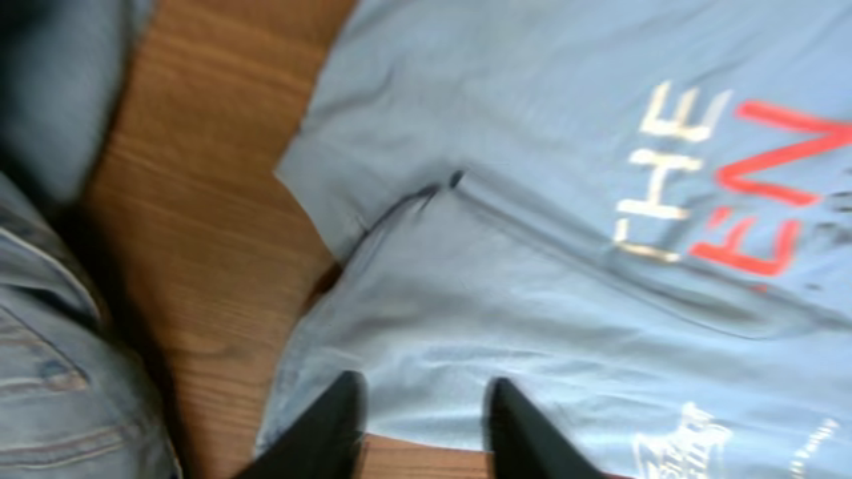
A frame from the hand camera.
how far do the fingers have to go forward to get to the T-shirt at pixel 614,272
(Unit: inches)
4.9 in
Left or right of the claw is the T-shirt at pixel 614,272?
Right
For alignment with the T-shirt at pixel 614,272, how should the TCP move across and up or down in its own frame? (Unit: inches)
Right: 3.9 in, down: 1.6 in
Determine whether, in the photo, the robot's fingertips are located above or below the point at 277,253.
Below
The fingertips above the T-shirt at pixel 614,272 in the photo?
No
